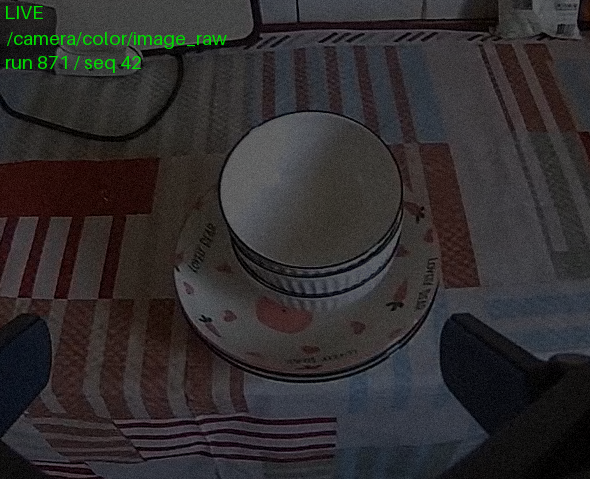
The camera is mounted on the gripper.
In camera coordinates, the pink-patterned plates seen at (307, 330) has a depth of 46 centimeters.
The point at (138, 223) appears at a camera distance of 57 centimeters.
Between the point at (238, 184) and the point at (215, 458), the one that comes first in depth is the point at (238, 184).
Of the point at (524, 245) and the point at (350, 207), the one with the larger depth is the point at (524, 245).
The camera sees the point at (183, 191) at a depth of 59 centimeters.
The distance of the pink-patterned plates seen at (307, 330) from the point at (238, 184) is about 12 centimeters.
